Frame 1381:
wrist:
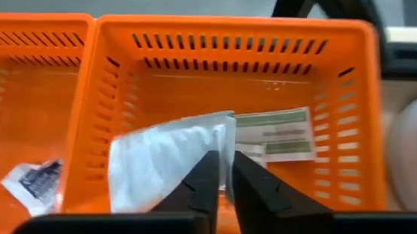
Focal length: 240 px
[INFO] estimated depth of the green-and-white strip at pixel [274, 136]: 0.161 meters
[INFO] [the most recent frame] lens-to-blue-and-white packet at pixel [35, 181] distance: 0.173 meters
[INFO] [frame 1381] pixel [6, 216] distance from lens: 0.173 meters
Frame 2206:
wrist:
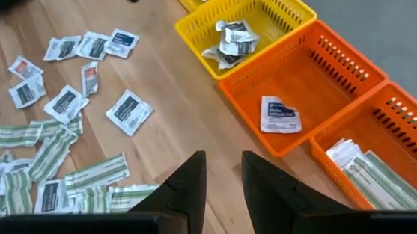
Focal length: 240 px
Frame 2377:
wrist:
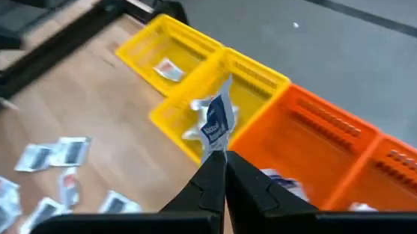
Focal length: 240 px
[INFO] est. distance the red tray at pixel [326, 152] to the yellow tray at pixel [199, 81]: 0.192 meters
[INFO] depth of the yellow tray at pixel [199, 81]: 0.352 meters
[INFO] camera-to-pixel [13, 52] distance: 0.564 meters
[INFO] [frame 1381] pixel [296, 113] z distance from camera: 0.162 meters
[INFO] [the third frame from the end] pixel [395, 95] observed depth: 0.176 meters
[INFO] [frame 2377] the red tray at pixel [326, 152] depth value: 0.299 meters
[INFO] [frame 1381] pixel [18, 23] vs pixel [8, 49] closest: pixel [18, 23]
